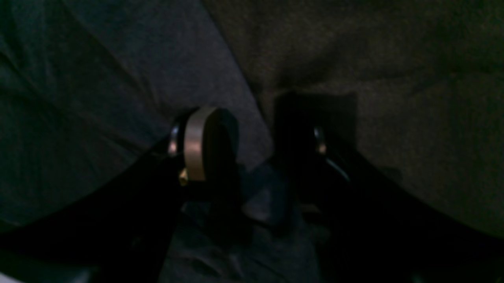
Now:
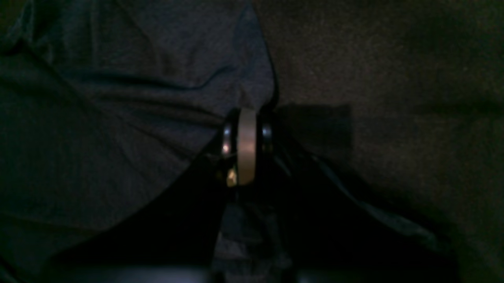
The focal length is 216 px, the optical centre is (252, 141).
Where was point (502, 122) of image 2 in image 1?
[483, 82]
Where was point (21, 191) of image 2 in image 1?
out of view
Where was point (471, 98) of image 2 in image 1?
[446, 57]
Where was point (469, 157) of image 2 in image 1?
[447, 127]
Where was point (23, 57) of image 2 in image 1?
out of view
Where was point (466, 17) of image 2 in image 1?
out of view
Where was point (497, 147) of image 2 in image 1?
[479, 113]
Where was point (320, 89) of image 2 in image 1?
[274, 59]
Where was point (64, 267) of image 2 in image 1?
on the gripper
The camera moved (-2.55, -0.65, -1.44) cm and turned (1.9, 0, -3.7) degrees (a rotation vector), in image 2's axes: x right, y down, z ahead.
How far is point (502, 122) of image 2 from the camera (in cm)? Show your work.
Same point in image 1: (483, 82)
Lens distortion: too large to triangulate
Depth ~ 11.1 cm
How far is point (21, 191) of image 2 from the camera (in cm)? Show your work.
Same point in image 1: out of view, so can't triangulate
Depth ~ 17.6 cm
